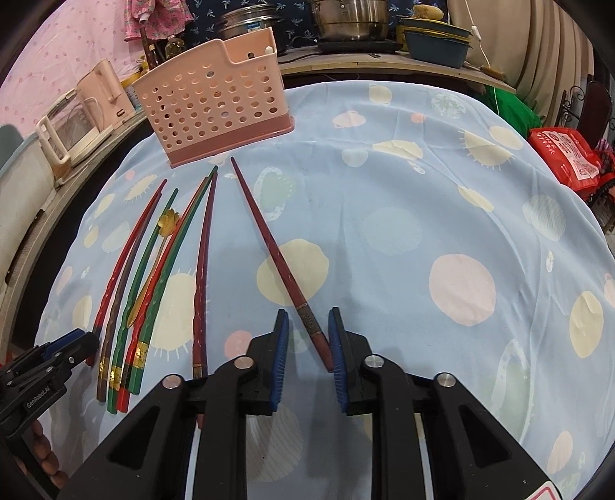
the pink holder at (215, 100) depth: 8.6 in
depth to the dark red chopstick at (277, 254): 6.3 in
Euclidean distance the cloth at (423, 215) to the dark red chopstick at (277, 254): 4.2 in
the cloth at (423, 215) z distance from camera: 6.1 in
